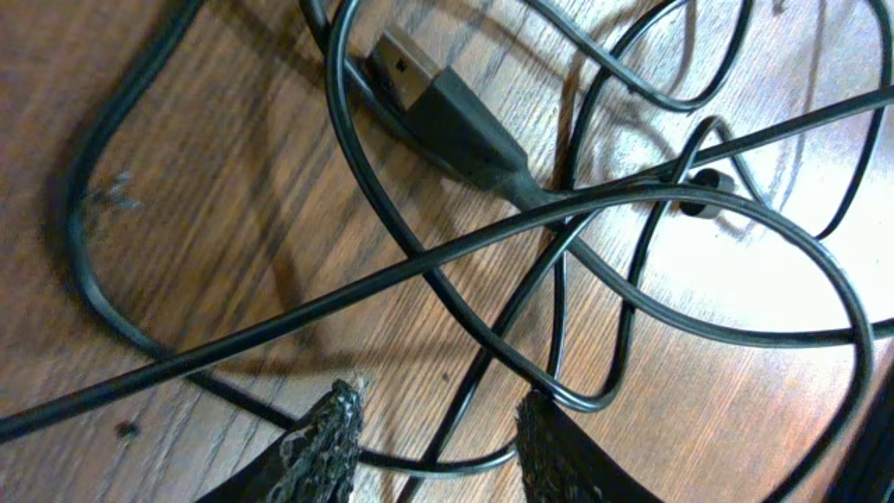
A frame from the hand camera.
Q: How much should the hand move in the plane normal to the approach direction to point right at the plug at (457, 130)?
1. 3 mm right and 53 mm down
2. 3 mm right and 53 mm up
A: 2. 3 mm right and 53 mm up
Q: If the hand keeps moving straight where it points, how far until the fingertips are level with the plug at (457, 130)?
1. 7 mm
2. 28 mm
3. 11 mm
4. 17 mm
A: 2. 28 mm
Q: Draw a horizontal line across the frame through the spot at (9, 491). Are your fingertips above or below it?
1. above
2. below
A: 1. above
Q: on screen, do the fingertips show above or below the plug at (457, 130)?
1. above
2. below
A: 2. below
